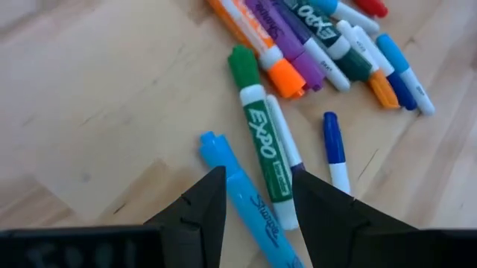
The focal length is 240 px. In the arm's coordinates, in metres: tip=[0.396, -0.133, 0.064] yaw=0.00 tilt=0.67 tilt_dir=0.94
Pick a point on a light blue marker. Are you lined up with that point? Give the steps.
Light blue marker: pixel (242, 193)
Spot straight below the gripper: (235, 178)
Error right in the picture ~ 0.005 m
Error up in the picture ~ -0.009 m
Picture right, in the arm's axes = (cos(yaw), sin(yaw)) = (cos(0.00), sin(0.00)) = (1.000, 0.000)
Picture up, in the arm's axes = (-sin(yaw), cos(yaw)) = (0.000, 1.000)
Move = error right * picture right + error up * picture up = 0.005 * (1.000, 0.000) + (-0.009) * (0.000, 1.000) = (0.005, -0.009) m
Target = tip + move = (0.396, -0.133) + (0.005, -0.009) = (0.401, -0.142) m
Length of the move = sqrt(0.005**2 + (-0.009)**2) = 0.010 m
Lined up (within 0.02 m)? 0.010 < 0.02, so yes
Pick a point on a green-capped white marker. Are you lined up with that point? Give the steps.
Green-capped white marker: pixel (262, 145)
Spot straight below the gripper: (235, 178)
Error right in the picture ~ 0.018 m
Error up in the picture ~ 0.020 m
Picture right, in the arm's axes = (cos(yaw), sin(yaw)) = (cos(0.00), sin(0.00)) = (1.000, 0.000)
Picture up, in the arm's axes = (-sin(yaw), cos(yaw)) = (0.000, 1.000)
Move = error right * picture right + error up * picture up = 0.018 * (1.000, 0.000) + 0.020 * (0.000, 1.000) = (0.018, 0.020) m
Target = tip + move = (0.396, -0.133) + (0.018, 0.020) = (0.414, -0.113) m
Length of the move = sqrt(0.018**2 + 0.020**2) = 0.027 m
Lined up (within 0.02 m)? 0.027 >= 0.02, so no
